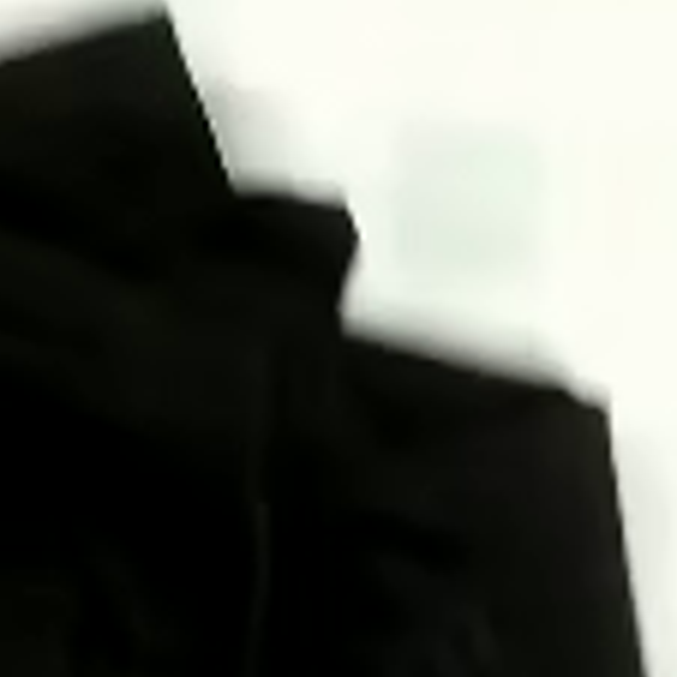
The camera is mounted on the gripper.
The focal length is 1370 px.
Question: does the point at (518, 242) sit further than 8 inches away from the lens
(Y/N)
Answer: Y.

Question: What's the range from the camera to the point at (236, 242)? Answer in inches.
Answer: 13.4 inches.

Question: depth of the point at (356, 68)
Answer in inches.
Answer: 14.2 inches.

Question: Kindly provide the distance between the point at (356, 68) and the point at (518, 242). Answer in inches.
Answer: 2.4 inches.

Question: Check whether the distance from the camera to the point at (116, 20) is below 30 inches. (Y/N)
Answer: Y.

